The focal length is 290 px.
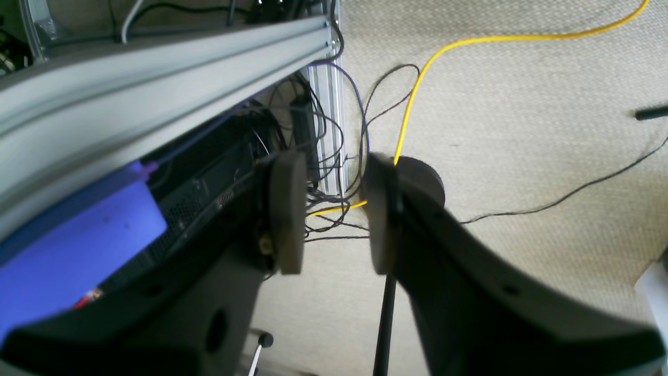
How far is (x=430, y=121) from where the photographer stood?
25.31 inches

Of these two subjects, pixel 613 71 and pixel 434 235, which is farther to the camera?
pixel 613 71

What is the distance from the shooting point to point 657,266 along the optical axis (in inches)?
27.11

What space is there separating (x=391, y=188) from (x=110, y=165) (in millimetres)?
175

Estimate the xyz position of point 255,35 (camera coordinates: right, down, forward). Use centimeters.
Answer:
(-8.4, -16.3, 30.4)

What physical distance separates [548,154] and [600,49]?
0.685 feet

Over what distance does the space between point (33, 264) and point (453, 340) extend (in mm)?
176

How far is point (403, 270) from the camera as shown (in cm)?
8.9

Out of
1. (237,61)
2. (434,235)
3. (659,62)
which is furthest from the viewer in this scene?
(659,62)

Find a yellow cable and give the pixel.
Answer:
(406,114)

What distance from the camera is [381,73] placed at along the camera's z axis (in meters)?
0.613

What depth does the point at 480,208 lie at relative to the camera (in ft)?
2.390

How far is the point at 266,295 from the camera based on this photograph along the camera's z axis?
3.996 feet

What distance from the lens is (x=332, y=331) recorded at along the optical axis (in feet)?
4.080

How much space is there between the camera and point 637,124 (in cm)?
54.4

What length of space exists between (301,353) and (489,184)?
125.6 centimetres

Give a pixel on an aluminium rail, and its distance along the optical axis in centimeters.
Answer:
(156, 78), 19.7 centimeters

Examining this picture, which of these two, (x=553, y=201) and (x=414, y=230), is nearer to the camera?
(x=414, y=230)

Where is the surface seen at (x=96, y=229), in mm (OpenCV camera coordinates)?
(-127, 22, 151)
